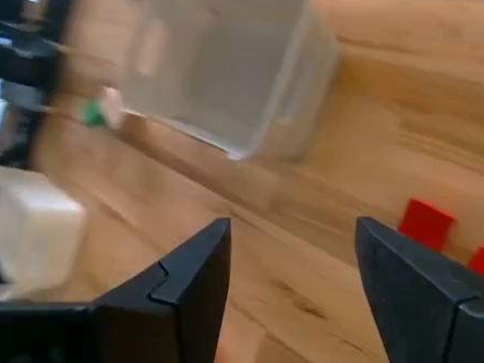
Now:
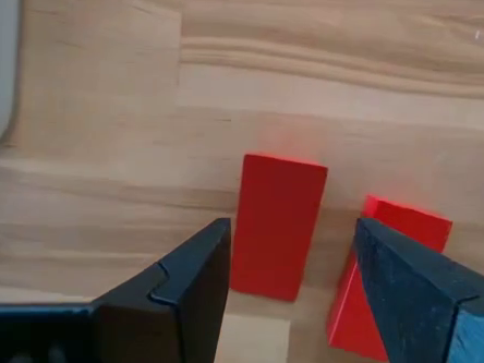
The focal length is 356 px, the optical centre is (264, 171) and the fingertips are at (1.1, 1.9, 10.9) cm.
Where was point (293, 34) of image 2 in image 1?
[460, 140]
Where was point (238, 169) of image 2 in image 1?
[405, 205]
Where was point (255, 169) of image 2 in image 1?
[414, 207]
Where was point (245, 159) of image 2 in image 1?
[410, 201]
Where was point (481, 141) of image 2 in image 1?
out of view
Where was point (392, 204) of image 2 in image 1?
out of view
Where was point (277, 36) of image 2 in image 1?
[448, 139]
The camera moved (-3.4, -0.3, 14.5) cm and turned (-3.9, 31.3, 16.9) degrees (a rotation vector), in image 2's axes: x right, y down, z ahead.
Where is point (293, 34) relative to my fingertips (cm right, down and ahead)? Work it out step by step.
Same point in image 1: (460, 140)
Lens distortion: small
Without the rotation = (460, 140) rotated by (3.9, -31.3, -16.9) degrees = (233, 97)
Shift in y = 97 - 34 = 63 px
Pixels from centre = 97 - 171 = -74 px
Depth = (focal length * move down - pixels from centre * move ahead) / shift = (356 * (-0.3) - (-74) * 14.5) / 63 = (-106.8 - (-1073)) / 63 = 966.2 / 63 = 15.3 cm
Right of the camera = (x - centre x) * depth / focal length = (293 - 264) * 15.3 / 356 = 1.2 cm
Down from the camera = (y - centre y) * depth / focal length = (34 - 171) * 15.3 / 356 = -5.9 cm
From the fingertips = (right, down, depth) - fingertips = (1.2, -5.9, 15.3) - (1.1, 1.9, 10.9) = (0.1, -7.8, 4.4) cm
Would the fingertips close on that exact spot? no
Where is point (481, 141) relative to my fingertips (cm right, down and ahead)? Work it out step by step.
Same point in image 1: out of view, so can't triangulate
Depth by eye ≈ 14.6 cm
Right of the camera = (x - centre x) * depth / focal length = (481 - 264) * 14.6 / 356 = 8.9 cm
Down from the camera = (y - centre y) * depth / focal length = (141 - 171) * 14.6 / 356 = -1.2 cm
From the fingertips = (right, down, depth) - fingertips = (8.9, -1.2, 14.6) - (1.1, 1.9, 10.9) = (7.8, -3.1, 3.7) cm
Would the fingertips close on that exact spot? no
